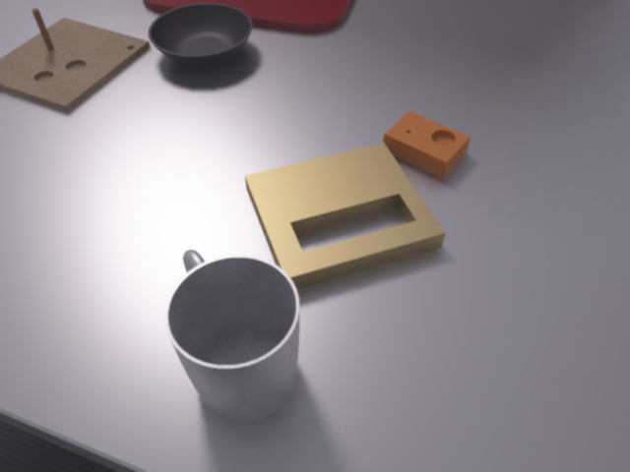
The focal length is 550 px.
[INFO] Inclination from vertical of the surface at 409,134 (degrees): 89°
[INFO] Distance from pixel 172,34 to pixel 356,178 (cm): 32 centimeters
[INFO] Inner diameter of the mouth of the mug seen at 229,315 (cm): 7 centimeters
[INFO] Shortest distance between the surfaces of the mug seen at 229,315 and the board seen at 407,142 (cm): 21 centimeters
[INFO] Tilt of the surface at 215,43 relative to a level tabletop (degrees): 0°
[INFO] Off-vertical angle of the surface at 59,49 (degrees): 89°
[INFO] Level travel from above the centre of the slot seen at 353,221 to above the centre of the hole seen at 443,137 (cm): 13 centimeters
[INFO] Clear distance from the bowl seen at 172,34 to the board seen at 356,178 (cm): 18 centimeters
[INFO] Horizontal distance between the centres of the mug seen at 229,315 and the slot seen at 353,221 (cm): 14 centimeters
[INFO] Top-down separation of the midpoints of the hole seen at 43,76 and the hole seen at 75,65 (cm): 3 centimeters
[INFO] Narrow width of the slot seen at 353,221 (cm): 3 centimeters
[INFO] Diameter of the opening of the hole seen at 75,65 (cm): 2 centimeters
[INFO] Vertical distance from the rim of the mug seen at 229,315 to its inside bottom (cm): 8 centimeters
